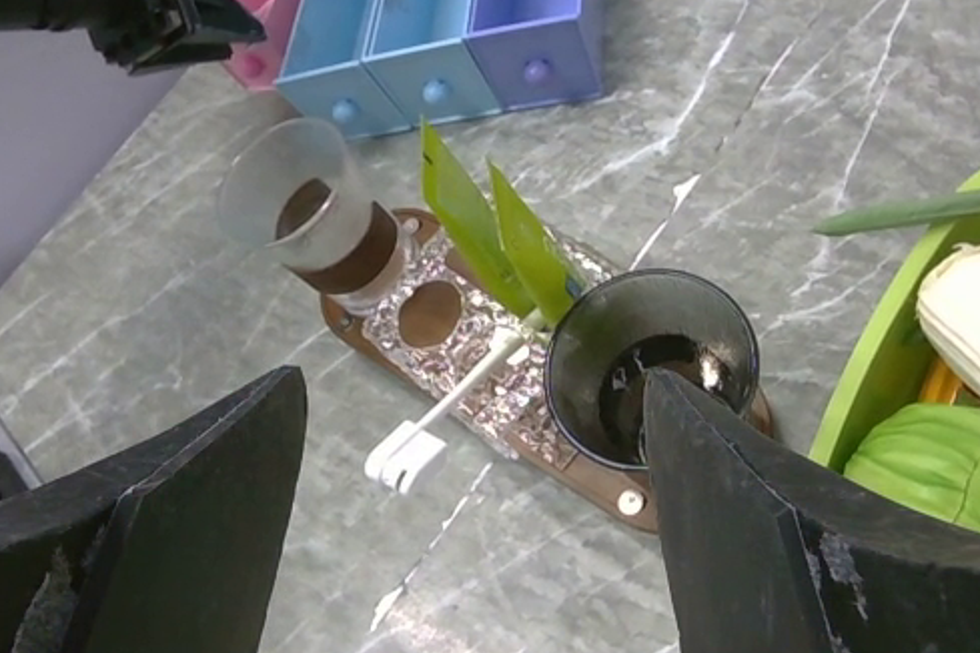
how far is the hand from the green basket at (x=888, y=365) at the finger tips
25.7 centimetres.
